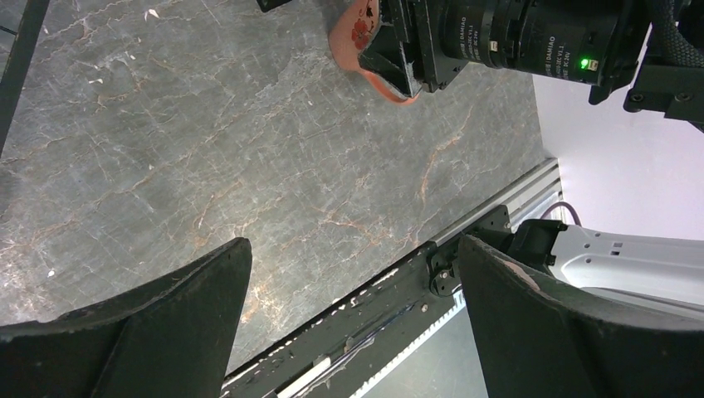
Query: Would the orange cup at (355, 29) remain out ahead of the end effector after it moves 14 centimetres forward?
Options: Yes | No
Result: Yes
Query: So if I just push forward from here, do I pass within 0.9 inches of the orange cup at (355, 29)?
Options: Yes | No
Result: No
